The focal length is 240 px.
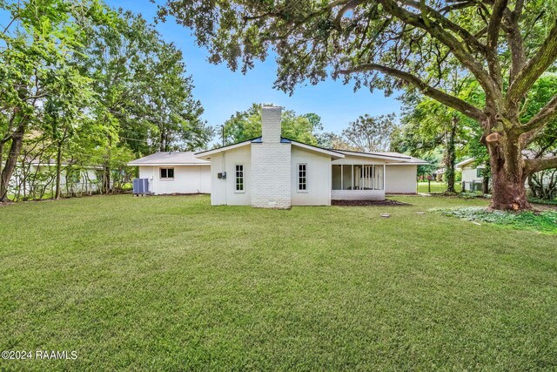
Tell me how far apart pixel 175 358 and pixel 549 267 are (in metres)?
5.65

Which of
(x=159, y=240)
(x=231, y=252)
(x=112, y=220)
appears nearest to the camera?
(x=231, y=252)

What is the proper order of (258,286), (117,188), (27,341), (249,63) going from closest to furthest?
(27,341) → (258,286) → (249,63) → (117,188)

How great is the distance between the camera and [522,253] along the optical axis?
15.5 feet

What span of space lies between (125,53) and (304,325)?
2557cm

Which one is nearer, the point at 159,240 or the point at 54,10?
the point at 159,240

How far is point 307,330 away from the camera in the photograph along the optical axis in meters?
2.36

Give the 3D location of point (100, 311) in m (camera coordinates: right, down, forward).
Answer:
(-1.95, 1.38, 2.68)

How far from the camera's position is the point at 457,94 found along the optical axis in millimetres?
13781

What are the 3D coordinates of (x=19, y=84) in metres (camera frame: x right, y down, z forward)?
(-9.97, -3.89, 9.40)

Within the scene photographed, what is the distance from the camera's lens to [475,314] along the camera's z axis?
2.65m

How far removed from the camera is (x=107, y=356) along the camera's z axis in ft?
6.60

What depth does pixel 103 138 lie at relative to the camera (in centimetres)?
1427

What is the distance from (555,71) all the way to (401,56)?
6.94 meters

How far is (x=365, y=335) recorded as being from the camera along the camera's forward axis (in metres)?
2.28

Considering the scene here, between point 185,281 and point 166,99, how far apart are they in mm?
25234

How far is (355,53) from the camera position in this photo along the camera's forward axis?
436 inches

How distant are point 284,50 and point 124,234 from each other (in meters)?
8.41

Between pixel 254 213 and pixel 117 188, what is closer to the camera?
pixel 254 213

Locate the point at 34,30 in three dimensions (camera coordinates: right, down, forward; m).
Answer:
(-8.89, -5.64, 8.88)

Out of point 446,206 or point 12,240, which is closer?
point 12,240

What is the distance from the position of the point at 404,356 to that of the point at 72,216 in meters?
10.5

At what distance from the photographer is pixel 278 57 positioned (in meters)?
10.1
